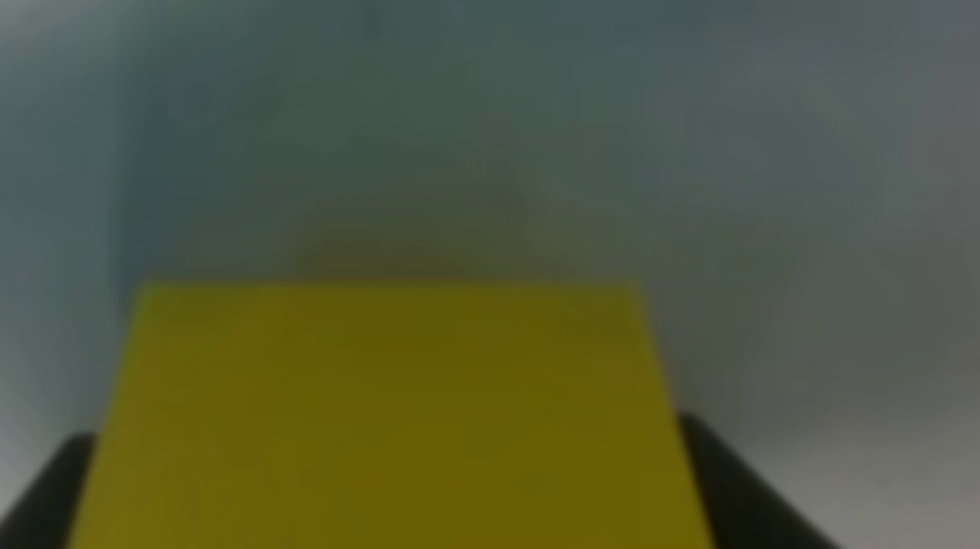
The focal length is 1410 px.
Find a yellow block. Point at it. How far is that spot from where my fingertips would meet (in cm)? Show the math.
Where the fingertips would meet: pixel (350, 489), depth ≈ 12.0 cm
Yellow block: pixel (366, 489), depth ≈ 9.2 cm
Ahead = object depth - fingertip depth = 9.2 - 12.0 = -2.8 cm
Right of the fingertips ≈ 0.0 cm
Down from the fingertips ≈ -0.7 cm
Total distance = √(ahead² + right² + down²) = √((-2.8)² + 0.0² + (-0.7)²) = 2.9 cm
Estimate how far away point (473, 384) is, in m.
0.10
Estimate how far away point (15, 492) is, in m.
0.14
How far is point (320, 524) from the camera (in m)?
0.09
